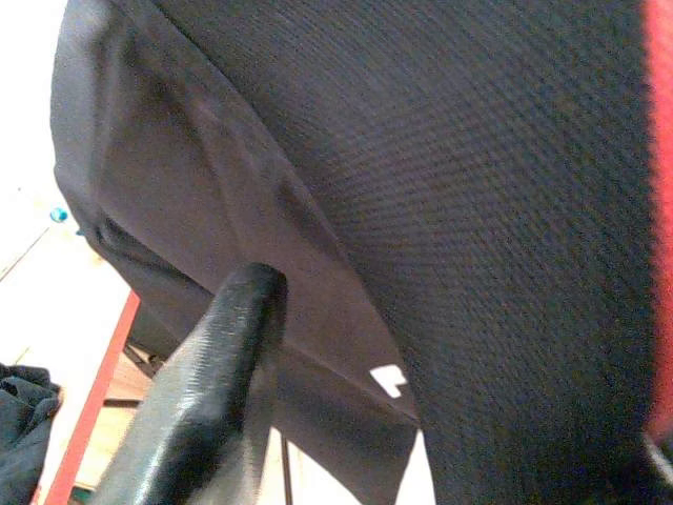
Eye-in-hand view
(1) depth of the spot at pixel (343, 89)
(A) 2.1 centimetres
(B) 6.4 centimetres
(C) 11.3 centimetres
(D) 3.6 centimetres
Solution: (B)
(2) So how far is the spot at pixel (343, 89) from the spot at pixel (396, 148)? Measure in cm.
Solution: 1.3 centimetres
(3) From the viewpoint of this shot, is the spot at pixel (358, 203) under 4.9 centimetres away?
(A) No
(B) Yes
Solution: (A)
(4) What's the length of the vector from the spot at pixel (188, 398) to the spot at pixel (358, 203)?
(A) 3.8 centimetres
(B) 2.1 centimetres
Solution: (A)
(5) Estimate the distance between the camera and the spot at pixel (396, 148).
(A) 2.2 centimetres
(B) 6.1 centimetres
(C) 3.7 centimetres
(D) 10.2 centimetres
Solution: (B)
